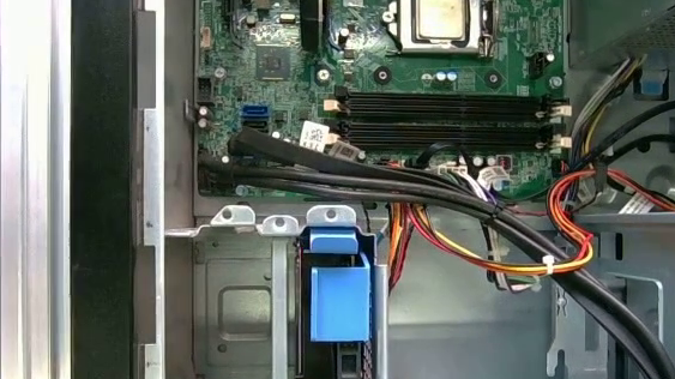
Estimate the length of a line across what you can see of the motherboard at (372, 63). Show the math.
True size ≈ 24.4 cm
Endpoints: (198, 63), (562, 63)
Size in pixels = 562 - 198 = 364 px
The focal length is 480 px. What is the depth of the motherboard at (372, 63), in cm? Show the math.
Depth = focal length × true size / size in pixels = 480 × 24.4 / 364 = 32.2 cm
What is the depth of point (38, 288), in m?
0.312
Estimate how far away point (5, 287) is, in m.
0.310
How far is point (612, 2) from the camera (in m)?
0.284
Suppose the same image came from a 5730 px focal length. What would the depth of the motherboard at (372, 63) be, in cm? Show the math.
Depth = focal length × true size / size in pixels = 5730 × 24.4 / 364 = 384.1 cm
